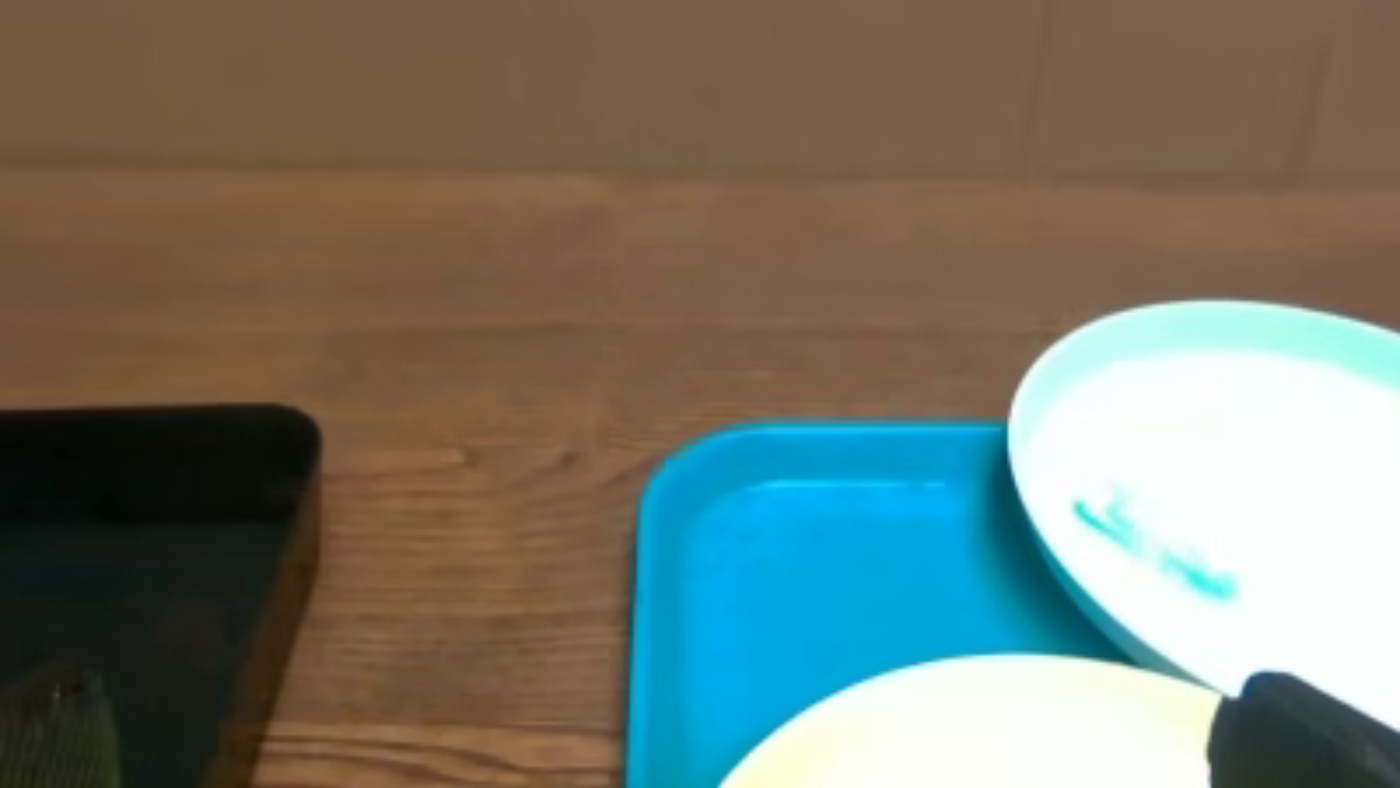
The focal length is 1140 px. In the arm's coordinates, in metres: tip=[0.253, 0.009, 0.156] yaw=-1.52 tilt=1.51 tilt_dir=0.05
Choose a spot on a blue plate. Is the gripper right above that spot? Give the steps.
Blue plate: at (1366, 530)
Going straight down, the gripper lands: below the image
Error right in the image ≈ 0.220 m
Error up in the image ≈ 0.208 m
Image right, in the arm's axes = (cos(yaw), sin(yaw)) = (cos(-1.52), sin(-1.52)) = (0.051, -0.999)
Image up, in the arm's axes = (-sin(yaw), cos(yaw)) = (0.999, 0.051)
Move = error right × image right + error up × image up = 0.220 × (0.051, -0.999) + 0.208 × (0.999, 0.051) = (0.219, -0.209) m
Target = tip + move = (0.253, 0.009) + (0.219, -0.209) = (0.472, -0.200) m
Distance to move = √(0.219² + (-0.209)²) = 0.303 m
Lined up (within 0.02 m)? 0.303 ≥ 0.02, so no
